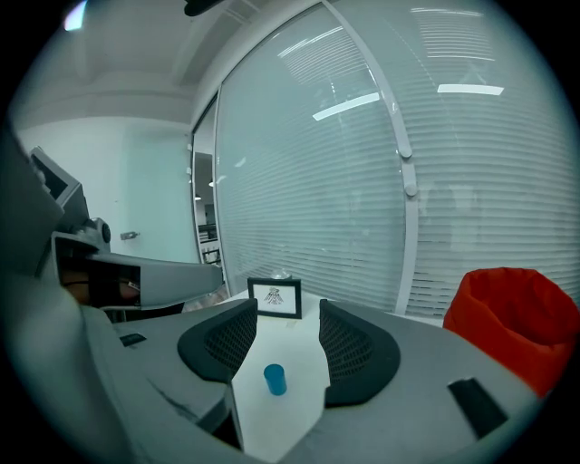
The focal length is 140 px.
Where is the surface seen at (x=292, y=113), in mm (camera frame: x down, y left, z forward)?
(-466, -5, 443)

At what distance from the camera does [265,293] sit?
1.129 feet

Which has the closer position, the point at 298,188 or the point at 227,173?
the point at 298,188

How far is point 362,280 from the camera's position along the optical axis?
380 millimetres

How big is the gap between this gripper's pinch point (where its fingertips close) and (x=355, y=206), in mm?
349

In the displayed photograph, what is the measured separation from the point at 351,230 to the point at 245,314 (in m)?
0.376

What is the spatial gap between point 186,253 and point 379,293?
191.2 cm

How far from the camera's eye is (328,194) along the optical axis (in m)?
0.416

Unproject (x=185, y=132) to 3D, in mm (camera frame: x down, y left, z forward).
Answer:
(-1283, 1376, 1282)

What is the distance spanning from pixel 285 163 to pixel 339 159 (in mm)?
218

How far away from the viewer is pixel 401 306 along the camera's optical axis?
290 mm

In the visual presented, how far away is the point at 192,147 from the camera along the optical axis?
141.1 centimetres

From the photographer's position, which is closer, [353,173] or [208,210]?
[353,173]

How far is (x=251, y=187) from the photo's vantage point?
2.110 feet

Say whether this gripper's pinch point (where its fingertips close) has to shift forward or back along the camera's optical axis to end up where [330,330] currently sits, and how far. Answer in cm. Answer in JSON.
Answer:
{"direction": "back", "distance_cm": 3.0}

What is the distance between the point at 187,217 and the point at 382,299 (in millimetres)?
1971

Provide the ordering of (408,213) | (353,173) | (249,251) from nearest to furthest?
(408,213) < (353,173) < (249,251)

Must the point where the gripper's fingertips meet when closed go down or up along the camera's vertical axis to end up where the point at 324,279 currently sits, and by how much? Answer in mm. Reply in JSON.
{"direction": "down", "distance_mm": 119}

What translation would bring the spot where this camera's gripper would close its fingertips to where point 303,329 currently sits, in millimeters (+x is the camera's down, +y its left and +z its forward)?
(185, -36, 182)

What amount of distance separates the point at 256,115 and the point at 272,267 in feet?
2.518

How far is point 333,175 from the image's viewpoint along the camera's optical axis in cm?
39.5

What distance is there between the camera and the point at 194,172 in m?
1.481

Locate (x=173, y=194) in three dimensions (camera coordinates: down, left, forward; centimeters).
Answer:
(-43.7, 139.2, 129.8)

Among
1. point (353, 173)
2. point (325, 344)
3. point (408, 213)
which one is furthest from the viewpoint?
point (353, 173)

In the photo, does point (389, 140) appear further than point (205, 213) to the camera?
No

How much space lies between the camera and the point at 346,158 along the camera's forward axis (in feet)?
1.184

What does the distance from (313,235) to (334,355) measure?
41.1 cm
